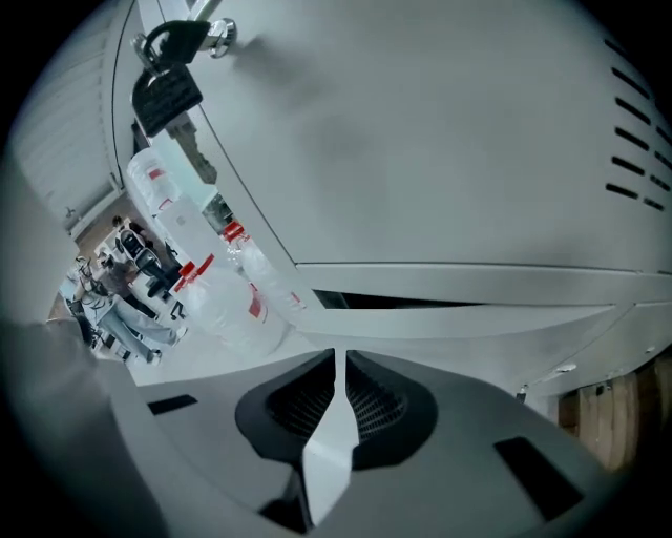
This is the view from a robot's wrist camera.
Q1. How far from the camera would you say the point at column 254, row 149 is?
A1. Somewhere near 2.7 inches.

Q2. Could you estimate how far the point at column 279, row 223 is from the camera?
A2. I'd estimate 4.1 inches.

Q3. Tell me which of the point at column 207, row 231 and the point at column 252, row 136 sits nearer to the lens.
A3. The point at column 252, row 136 sits closer.

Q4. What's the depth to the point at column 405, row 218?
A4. Maybe 2.6 inches.

